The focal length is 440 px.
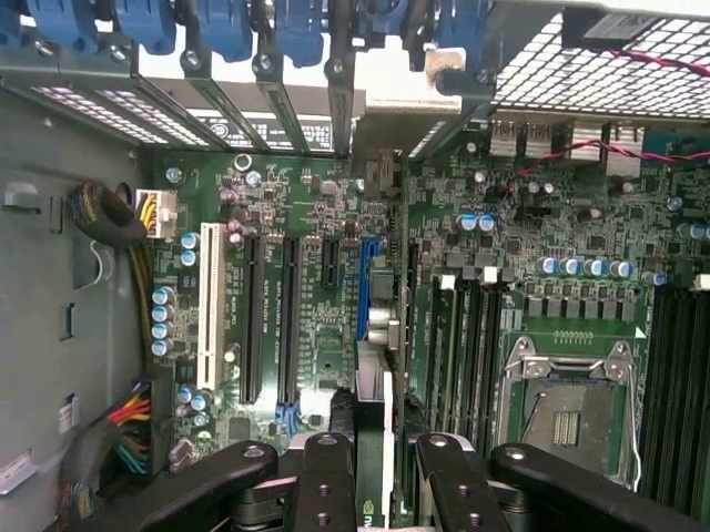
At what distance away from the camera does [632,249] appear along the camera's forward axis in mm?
239

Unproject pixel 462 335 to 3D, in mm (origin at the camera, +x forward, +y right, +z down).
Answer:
(238, 59, 35)

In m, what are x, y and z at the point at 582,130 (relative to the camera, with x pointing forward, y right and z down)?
(0.203, 0.107, -0.066)

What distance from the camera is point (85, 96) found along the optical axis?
0.462ft

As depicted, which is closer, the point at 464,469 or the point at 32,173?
the point at 464,469

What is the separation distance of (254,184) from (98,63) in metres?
0.113

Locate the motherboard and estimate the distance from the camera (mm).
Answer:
(311, 222), 234 mm

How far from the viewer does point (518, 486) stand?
94mm

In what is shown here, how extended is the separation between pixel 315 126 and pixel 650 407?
235 mm

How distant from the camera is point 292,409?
0.232 metres

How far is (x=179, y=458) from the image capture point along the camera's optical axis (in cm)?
23.3

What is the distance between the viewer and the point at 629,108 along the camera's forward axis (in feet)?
0.611

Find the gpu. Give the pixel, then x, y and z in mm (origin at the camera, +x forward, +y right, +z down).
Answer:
(374,385), at (137, 6, 36)

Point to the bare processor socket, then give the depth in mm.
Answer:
[572, 417], 243 mm

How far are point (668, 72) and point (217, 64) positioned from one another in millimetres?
148

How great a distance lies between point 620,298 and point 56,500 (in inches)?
11.22

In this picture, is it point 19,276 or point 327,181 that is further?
point 327,181

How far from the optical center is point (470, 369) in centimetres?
23.9

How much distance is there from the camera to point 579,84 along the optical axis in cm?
16.3

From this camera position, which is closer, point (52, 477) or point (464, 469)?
point (464, 469)
